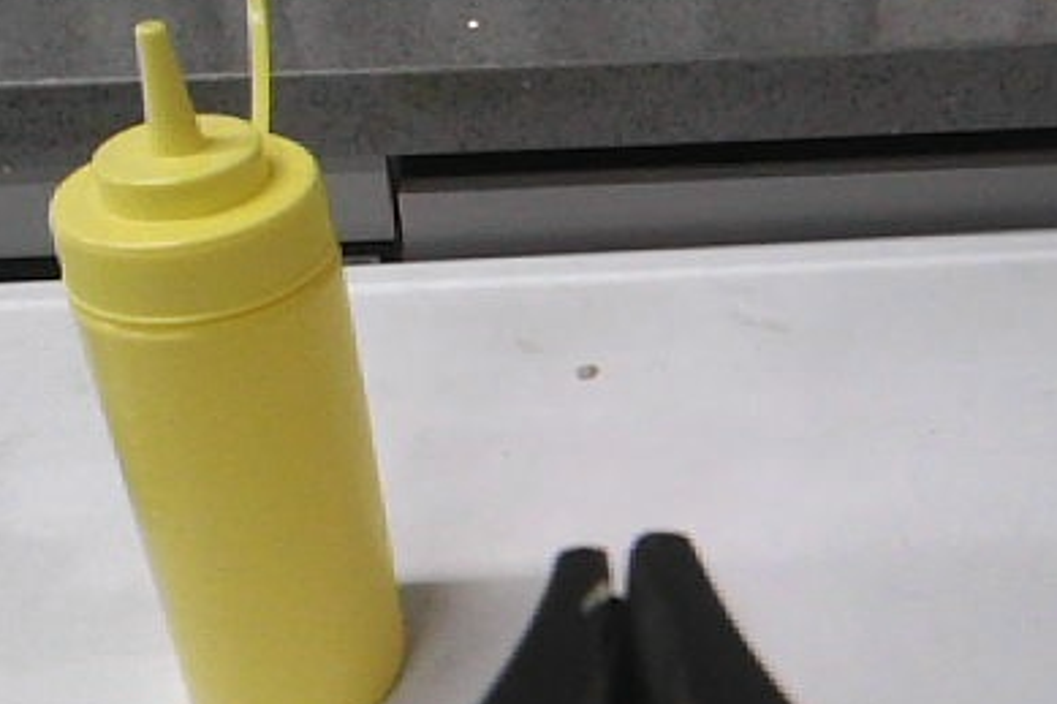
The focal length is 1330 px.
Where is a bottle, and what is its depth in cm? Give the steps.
Pixel: (191, 232)
Opposite edges: (106, 413), (354, 351)
Size in the image = √((354 − 106)² + (413 − 351)²) = 256 px
Actual size ≈ 5.9 cm
Distance = focal length × actual size ÷ size in the image = 1330 × 5.9 ÷ 256 = 30.7 cm
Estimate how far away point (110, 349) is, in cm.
30.4
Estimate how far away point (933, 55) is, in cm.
55.3
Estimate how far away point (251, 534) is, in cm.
33.1
